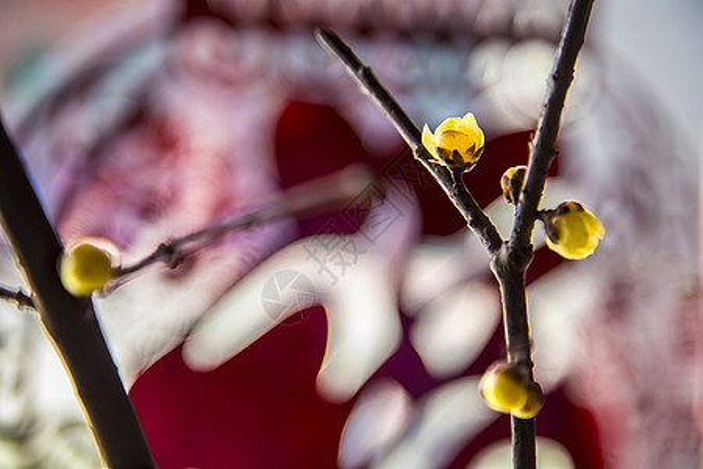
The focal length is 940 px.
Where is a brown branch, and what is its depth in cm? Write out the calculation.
Pixel: (411, 138)
Edges: (324, 28), (499, 249)
Apparent span = sqrt((499 - 324)^2 + (249 - 28)^2) = 282 px
Physical span: about 5.8 cm
Depth = focal length * physical span / apparent span = 940 * 5.8 / 282 = 19.3 cm
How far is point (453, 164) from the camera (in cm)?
19.8
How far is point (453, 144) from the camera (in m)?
0.198
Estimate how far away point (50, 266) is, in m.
0.198
